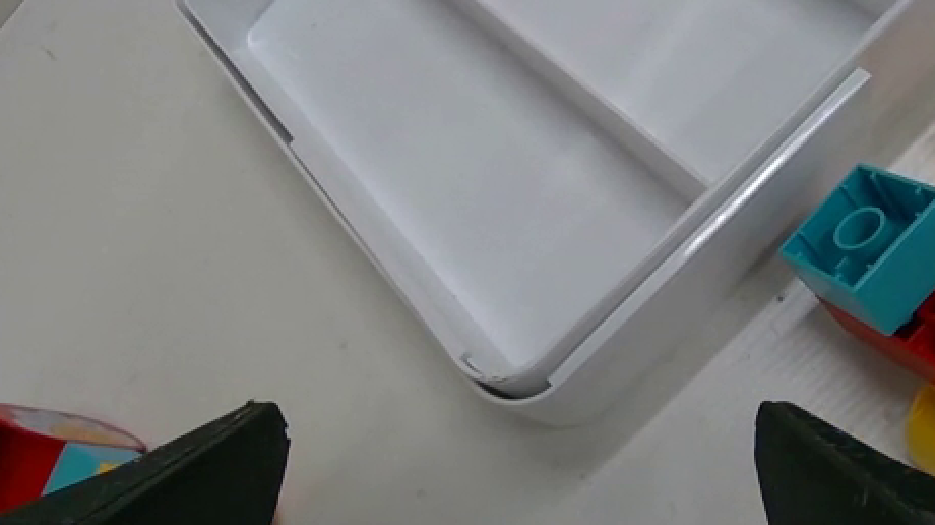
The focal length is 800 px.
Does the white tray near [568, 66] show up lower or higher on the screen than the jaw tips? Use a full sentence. In the photo, the white tray near [568, 66] appears higher than the jaw tips.
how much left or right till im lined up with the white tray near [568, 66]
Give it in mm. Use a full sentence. The side offset from the fingertips to the white tray works out to 14 millimeters to the right.
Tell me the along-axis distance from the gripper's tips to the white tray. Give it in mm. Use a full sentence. Moving straight along its axis, the tool tip reaches the level of the white tray after 157 millimeters.
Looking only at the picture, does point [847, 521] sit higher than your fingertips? No.
